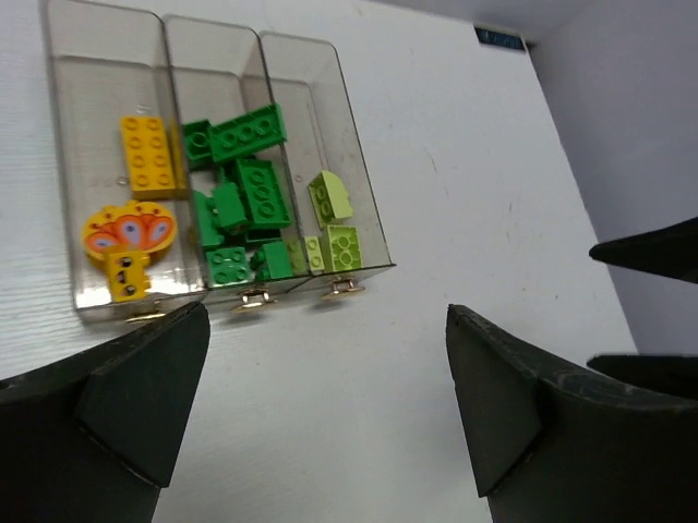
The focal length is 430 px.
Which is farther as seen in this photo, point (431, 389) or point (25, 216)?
point (431, 389)

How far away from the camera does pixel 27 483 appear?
0.218 feet

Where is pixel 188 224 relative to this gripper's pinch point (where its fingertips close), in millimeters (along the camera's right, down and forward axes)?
(-110, -47, 172)

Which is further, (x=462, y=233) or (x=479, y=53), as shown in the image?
(x=479, y=53)

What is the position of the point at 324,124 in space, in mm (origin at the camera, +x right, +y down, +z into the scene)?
(-17, -145, 441)

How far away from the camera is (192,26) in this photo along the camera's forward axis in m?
0.351

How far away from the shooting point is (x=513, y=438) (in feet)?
0.298

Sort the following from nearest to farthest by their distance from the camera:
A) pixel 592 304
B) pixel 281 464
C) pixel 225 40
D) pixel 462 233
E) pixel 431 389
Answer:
pixel 281 464, pixel 225 40, pixel 431 389, pixel 462 233, pixel 592 304

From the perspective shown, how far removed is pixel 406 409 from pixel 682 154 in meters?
0.523

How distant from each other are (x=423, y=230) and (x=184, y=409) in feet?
1.271

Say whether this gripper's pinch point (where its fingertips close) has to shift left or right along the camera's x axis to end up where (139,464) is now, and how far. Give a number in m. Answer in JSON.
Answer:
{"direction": "left", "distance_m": 0.042}

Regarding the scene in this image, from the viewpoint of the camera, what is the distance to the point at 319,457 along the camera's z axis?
36.1 centimetres

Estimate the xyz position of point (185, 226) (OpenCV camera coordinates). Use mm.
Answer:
(-119, -30, 329)

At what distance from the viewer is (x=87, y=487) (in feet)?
0.265

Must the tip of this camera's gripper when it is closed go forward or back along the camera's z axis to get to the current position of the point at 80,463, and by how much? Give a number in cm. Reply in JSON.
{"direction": "back", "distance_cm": 7.1}

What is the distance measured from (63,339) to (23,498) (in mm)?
275

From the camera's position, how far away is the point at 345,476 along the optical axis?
36.7 cm

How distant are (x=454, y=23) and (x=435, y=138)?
0.212 meters

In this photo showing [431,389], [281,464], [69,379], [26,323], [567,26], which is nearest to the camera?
[69,379]

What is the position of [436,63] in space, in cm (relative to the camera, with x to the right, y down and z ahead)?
(12.8, -26.9, 56.6)

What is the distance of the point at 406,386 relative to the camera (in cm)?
41.7

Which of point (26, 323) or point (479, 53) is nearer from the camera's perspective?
point (26, 323)

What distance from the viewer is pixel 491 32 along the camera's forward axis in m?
0.648

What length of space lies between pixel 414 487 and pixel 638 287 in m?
0.478

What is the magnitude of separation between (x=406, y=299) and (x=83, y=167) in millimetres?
313

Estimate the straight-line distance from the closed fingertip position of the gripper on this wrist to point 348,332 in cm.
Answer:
25.9

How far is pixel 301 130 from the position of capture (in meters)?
0.439
